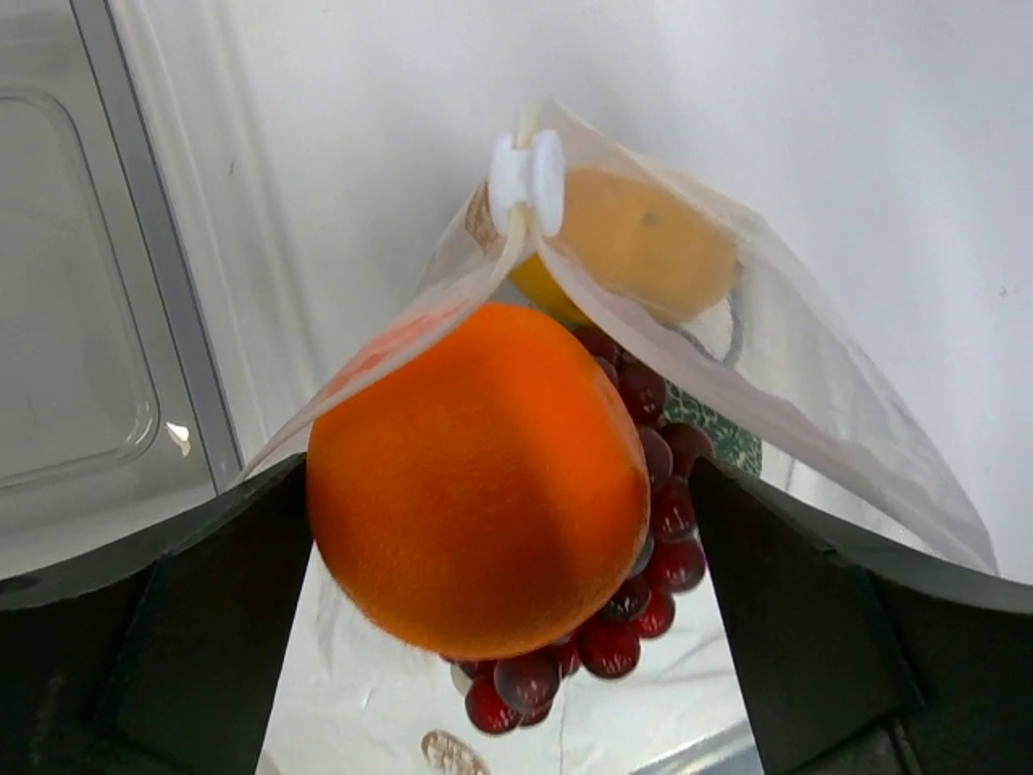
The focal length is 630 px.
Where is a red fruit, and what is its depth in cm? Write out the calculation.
Pixel: (493, 717)
Edge pixels: (469, 686), (506, 731)
Apparent span = √((506 − 469)² + (731 − 686)²) = 58 px
True span ≈ 1.9 cm
Distance = focal length × true span / apparent span = 630 × 1.9 / 58 = 20.6 cm
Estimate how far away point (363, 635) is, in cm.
33.9
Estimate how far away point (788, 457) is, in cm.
36.2
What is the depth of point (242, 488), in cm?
11.9
